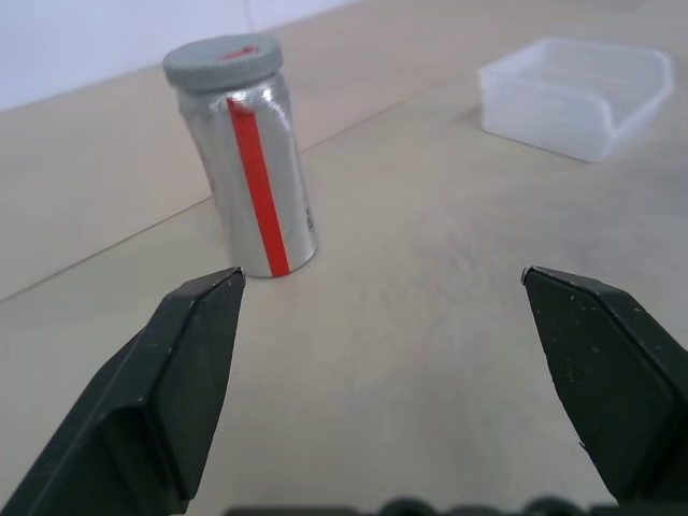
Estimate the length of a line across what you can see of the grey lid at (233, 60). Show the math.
True span ~ 4.6 cm
Opposite edges: (164, 71), (280, 54)
Span in the image = sqrt((280 - 164)**2 + (71 - 54)**2) = 117 px
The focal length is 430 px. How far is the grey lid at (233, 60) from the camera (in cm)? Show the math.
Distance = focal length * true span / span in the image = 430 * 4.6 / 117 = 16.9 cm
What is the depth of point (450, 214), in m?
0.26
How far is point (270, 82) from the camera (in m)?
0.17
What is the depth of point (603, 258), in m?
0.21
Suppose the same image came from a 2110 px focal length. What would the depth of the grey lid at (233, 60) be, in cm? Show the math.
Distance = focal length * true span / span in the image = 2110 * 4.6 / 117 = 83.0 cm
